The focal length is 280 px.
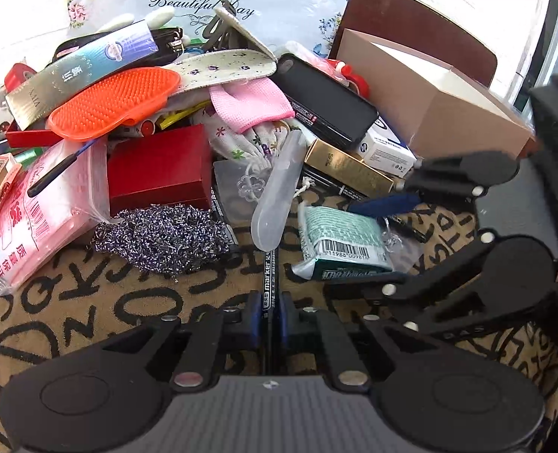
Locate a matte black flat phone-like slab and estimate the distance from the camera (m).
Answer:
(324,100), 0.275 m

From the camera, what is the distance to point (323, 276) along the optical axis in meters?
0.17

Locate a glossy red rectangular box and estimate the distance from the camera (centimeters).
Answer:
(160,170), 17.1 centimeters

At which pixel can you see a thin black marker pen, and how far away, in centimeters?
(268, 276), 15.0 centimeters

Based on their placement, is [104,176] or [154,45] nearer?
[104,176]

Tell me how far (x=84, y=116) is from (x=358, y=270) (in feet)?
0.70

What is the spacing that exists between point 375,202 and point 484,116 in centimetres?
25.3

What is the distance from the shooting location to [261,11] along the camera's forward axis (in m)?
0.35

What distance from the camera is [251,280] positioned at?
174 mm

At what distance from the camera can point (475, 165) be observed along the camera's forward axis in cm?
15.0

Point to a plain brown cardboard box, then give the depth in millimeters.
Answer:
[442, 100], 251 millimeters

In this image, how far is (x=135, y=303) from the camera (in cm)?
14.4

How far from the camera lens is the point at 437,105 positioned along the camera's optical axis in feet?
0.84

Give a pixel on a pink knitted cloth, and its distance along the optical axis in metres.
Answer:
[253, 102], 0.230 metres

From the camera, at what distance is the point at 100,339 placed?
122 millimetres

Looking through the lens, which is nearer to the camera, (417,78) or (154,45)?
(154,45)

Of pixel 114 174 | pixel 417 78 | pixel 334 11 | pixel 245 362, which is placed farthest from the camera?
pixel 334 11

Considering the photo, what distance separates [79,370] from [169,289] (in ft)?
0.35

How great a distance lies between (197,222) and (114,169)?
0.08m

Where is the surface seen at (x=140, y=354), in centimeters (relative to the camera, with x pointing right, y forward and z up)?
(-3.8, 6.4, -3.5)

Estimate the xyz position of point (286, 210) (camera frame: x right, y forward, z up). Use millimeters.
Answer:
(5, 189, 11)

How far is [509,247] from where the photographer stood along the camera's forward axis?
0.10m
